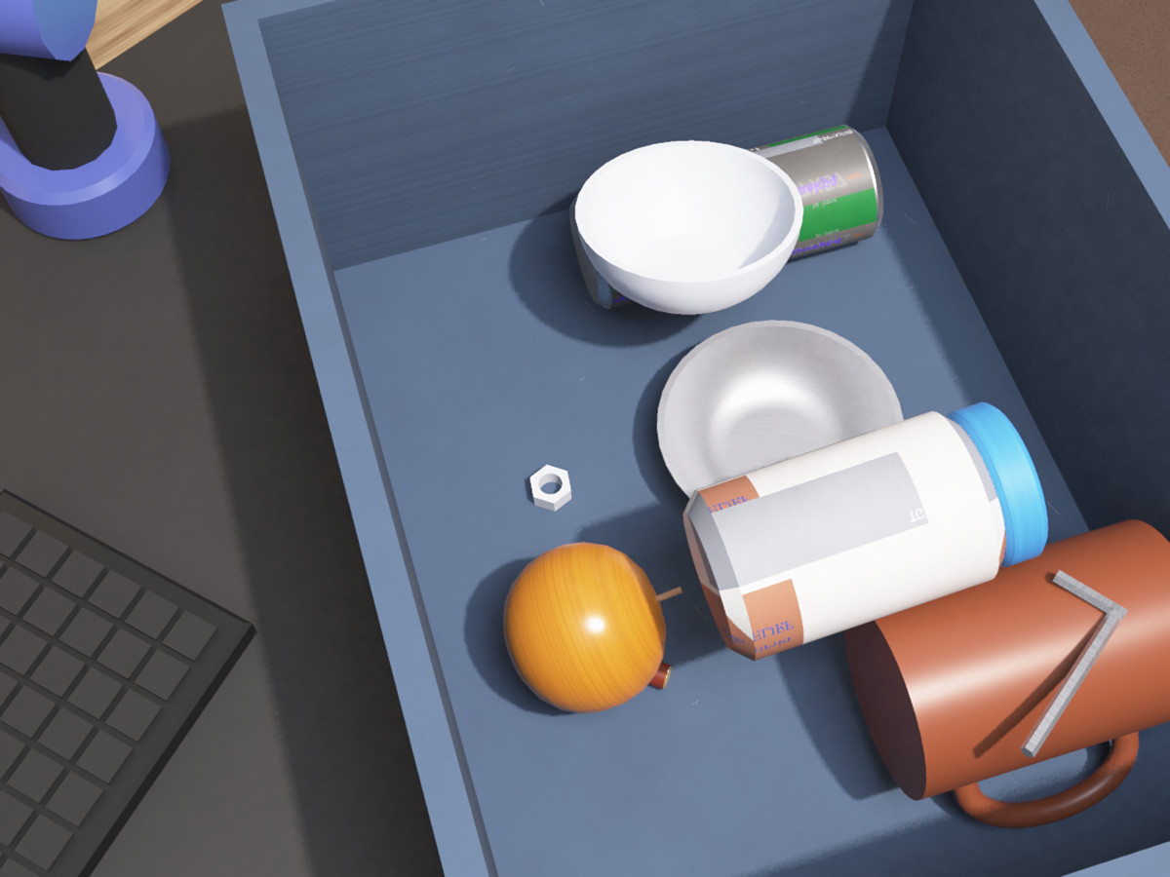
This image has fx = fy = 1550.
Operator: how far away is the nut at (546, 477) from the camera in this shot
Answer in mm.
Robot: 669 mm.
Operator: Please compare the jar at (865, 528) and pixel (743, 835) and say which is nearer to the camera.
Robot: The jar at (865, 528).
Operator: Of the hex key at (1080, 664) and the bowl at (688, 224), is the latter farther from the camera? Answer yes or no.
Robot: Yes.
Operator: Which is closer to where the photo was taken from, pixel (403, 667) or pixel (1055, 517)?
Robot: Pixel (403, 667).
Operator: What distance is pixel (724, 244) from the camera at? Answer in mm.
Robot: 666 mm.
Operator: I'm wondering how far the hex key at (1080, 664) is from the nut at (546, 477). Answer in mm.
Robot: 242 mm.
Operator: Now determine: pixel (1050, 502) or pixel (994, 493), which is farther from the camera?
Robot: Pixel (1050, 502).
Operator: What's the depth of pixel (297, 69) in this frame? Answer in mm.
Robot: 609 mm.
